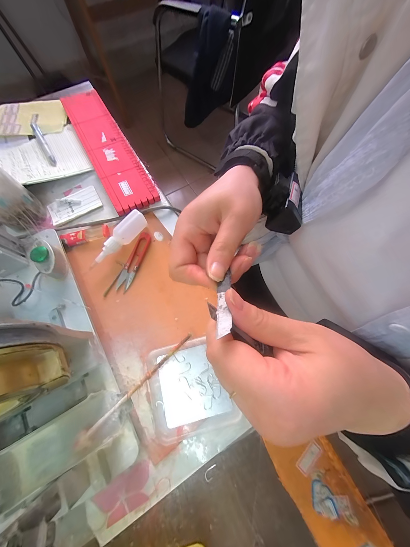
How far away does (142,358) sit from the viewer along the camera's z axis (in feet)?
0.872

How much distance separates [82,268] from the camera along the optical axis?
0.312m

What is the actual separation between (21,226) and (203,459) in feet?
1.436

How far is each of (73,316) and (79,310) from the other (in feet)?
0.036

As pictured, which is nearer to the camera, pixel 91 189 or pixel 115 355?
pixel 115 355

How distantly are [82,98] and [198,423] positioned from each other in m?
0.649

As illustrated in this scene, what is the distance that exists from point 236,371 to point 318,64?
22.8 cm

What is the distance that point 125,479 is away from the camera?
22.3 cm

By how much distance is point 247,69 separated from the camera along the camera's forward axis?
85.0cm

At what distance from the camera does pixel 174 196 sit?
4.023 feet

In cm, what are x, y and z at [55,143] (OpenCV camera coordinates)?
(-30.1, -25.9, 39.4)

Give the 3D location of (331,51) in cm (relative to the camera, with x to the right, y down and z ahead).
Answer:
(9.2, -16.1, 14.2)

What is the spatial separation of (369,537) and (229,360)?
29.5cm

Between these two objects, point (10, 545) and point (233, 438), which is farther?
point (233, 438)

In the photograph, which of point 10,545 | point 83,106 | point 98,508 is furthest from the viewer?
point 83,106

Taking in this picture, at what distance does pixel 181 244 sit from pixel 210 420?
0.225 m

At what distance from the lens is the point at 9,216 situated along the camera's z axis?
0.997ft

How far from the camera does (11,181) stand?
0.290m

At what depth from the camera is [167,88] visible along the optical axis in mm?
973

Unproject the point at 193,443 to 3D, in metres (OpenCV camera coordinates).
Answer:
(-0.014, 0.209, 0.235)

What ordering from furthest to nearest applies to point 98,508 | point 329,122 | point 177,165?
1. point 177,165
2. point 98,508
3. point 329,122

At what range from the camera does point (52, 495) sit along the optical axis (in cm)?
17.0
